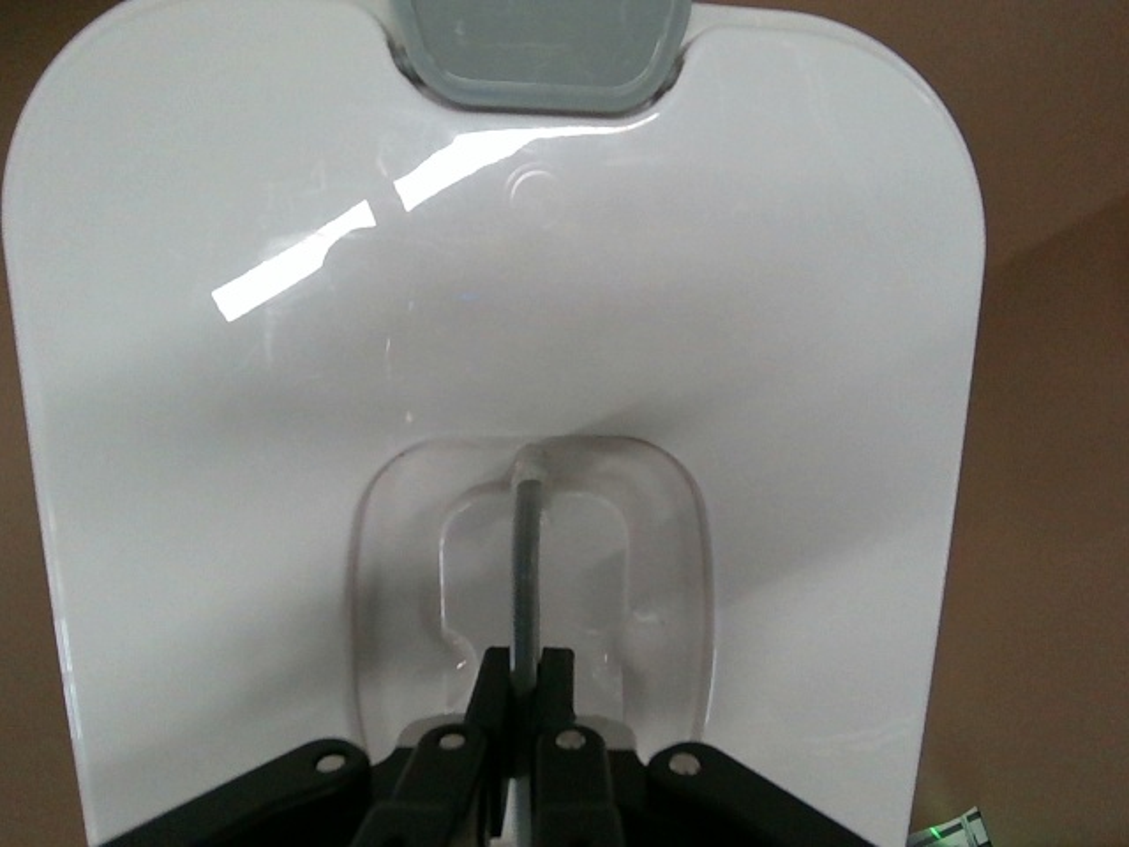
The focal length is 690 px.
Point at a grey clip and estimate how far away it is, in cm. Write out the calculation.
Position in the image: (593, 57)
Edge pixels: (406, 57), (676, 57)
Span in the image = 676 - 406 = 270 px
True span ≈ 5.9 cm
Depth = focal length · true span / span in the image = 690 · 5.9 / 270 = 15.1 cm
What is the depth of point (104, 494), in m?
0.16
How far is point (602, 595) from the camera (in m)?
0.19
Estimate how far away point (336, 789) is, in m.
0.10
